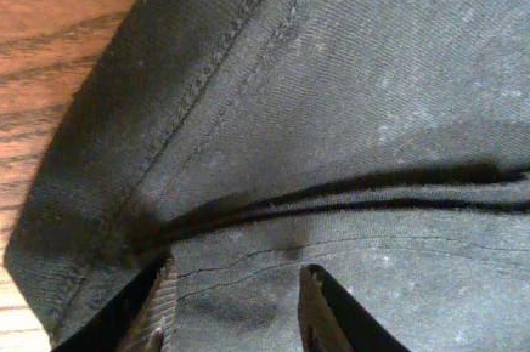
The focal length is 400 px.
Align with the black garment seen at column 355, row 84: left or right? right
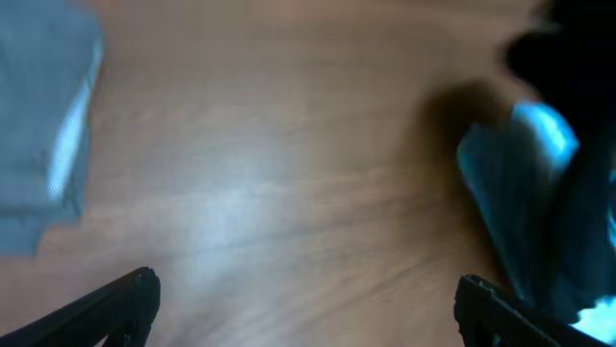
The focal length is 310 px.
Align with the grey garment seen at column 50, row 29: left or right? left
